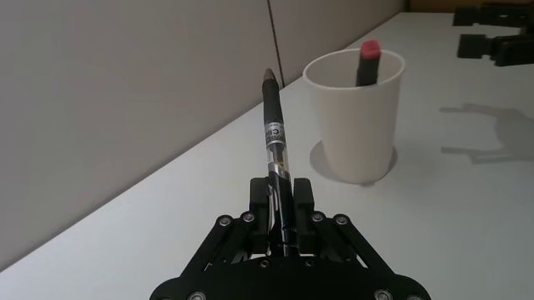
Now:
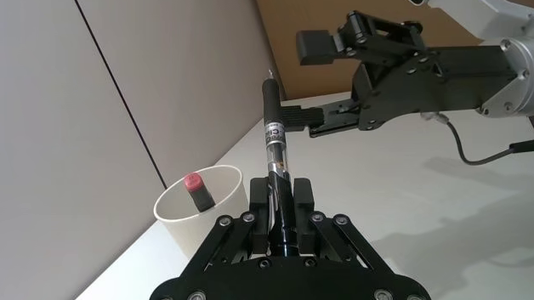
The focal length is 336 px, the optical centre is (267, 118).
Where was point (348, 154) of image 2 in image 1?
[488, 79]
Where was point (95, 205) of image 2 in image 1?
[220, 68]
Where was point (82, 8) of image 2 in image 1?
out of view
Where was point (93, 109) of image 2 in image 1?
out of view
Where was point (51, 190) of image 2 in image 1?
[188, 42]
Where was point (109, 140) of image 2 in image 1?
[241, 7]
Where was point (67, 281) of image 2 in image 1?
[189, 129]
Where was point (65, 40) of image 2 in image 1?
out of view
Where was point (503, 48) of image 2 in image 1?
out of view
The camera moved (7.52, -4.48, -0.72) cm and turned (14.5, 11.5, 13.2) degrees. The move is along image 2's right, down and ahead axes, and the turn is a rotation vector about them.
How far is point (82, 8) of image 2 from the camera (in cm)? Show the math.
Same point in image 1: out of view, so can't triangulate
Depth ≈ 45.9 cm
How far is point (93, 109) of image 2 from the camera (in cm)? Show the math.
Same point in image 1: out of view, so can't triangulate
Depth ≈ 46.0 cm
